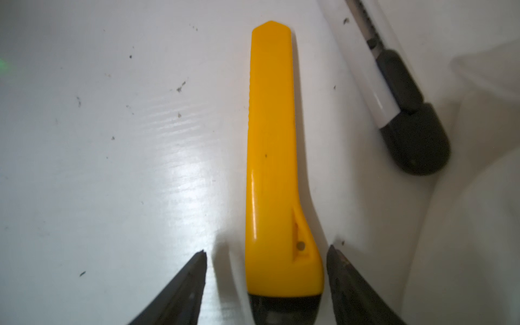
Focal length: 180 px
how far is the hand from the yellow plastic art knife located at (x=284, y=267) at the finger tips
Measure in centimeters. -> 1.4 centimeters
